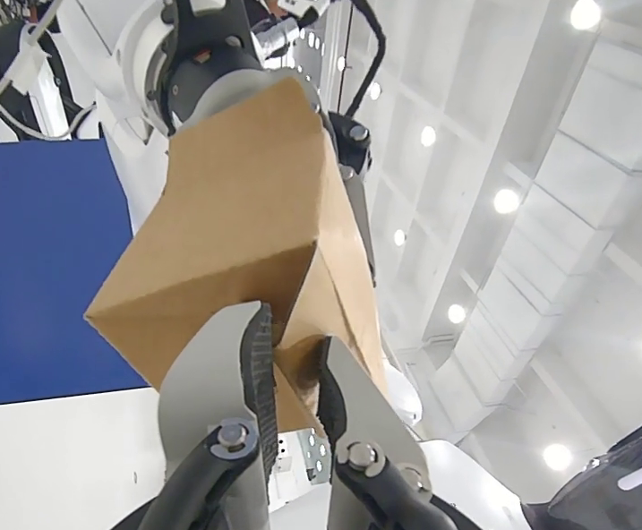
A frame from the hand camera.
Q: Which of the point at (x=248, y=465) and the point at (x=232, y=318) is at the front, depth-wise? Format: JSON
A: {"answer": "point at (x=248, y=465)"}
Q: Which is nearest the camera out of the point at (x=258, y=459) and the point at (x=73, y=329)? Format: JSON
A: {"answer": "point at (x=258, y=459)"}
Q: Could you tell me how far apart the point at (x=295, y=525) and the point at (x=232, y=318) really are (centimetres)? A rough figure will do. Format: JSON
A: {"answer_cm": 35}
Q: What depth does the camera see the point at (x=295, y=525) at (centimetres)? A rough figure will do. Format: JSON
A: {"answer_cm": 37}
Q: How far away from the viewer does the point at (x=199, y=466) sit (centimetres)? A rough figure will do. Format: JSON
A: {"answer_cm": 7}
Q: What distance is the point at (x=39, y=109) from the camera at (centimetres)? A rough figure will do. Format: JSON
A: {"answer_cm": 209}
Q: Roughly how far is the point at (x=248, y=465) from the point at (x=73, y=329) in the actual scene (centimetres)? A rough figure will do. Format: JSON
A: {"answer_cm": 114}
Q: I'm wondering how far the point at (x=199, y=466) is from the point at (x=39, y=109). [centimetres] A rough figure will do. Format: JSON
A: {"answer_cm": 254}
